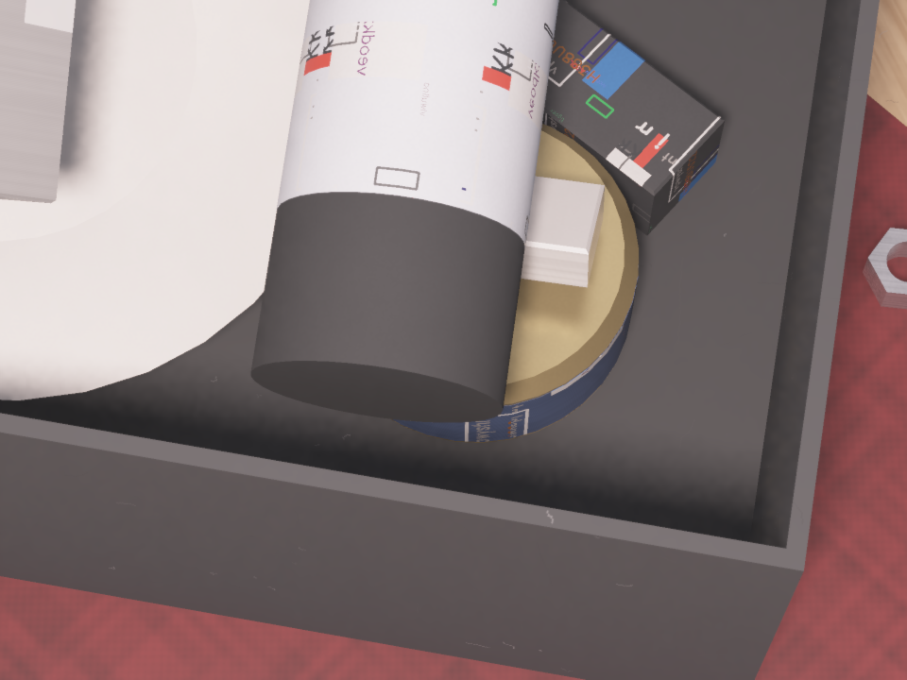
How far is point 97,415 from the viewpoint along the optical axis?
2.157ft

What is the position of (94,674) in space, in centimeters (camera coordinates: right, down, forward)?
(-9.3, 8.6, 63.4)

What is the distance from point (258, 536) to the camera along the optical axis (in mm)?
568

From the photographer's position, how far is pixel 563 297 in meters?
0.632

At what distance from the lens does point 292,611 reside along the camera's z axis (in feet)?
2.045

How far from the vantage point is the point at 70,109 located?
2.108 ft

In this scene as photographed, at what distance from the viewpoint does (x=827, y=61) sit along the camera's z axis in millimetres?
656

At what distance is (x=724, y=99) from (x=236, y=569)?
0.203 metres

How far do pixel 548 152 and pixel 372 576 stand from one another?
0.435 feet

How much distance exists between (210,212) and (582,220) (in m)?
0.101

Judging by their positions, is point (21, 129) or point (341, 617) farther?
point (341, 617)

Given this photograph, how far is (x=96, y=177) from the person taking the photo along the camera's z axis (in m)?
0.643

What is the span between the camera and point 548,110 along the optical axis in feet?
2.172

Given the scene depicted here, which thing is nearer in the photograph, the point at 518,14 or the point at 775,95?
the point at 518,14

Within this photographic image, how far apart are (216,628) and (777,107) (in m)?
0.215

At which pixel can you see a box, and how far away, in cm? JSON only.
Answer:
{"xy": [628, 117], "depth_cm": 66.1}

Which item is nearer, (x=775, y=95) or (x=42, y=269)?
(x=42, y=269)

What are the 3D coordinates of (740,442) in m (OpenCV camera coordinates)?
(0.076, 0.027, 0.655)
